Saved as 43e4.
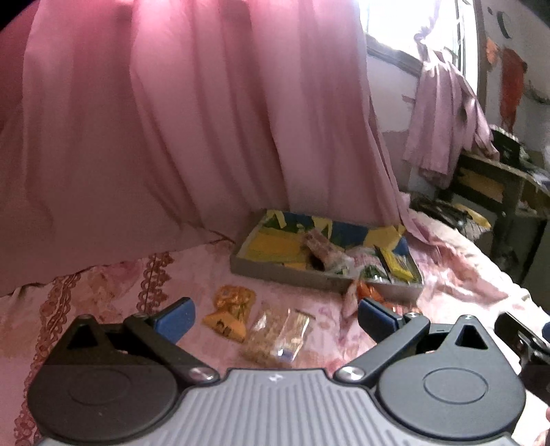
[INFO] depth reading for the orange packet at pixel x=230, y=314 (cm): 34.4
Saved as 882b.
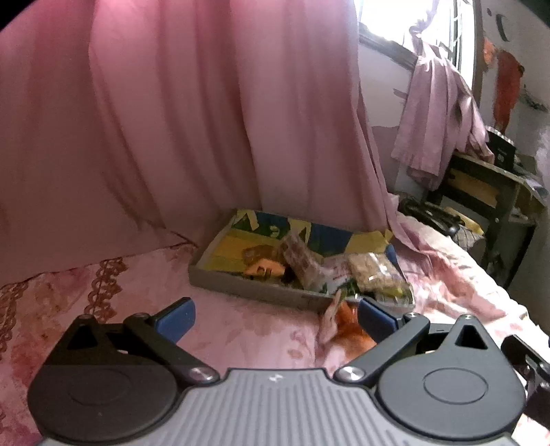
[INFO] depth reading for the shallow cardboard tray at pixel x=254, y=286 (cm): 36.2
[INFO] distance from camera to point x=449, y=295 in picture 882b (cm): 41.7
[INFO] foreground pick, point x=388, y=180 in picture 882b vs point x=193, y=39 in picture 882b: point x=193, y=39 in picture 882b
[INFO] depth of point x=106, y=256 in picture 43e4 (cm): 40.8
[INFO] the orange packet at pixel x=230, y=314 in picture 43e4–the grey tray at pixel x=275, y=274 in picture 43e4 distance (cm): 12.4
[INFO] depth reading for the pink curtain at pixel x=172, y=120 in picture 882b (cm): 40.7
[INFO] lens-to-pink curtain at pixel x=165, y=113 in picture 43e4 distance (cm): 41.9
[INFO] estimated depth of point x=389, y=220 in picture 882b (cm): 54.8
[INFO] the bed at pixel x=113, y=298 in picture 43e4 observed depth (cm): 34.0
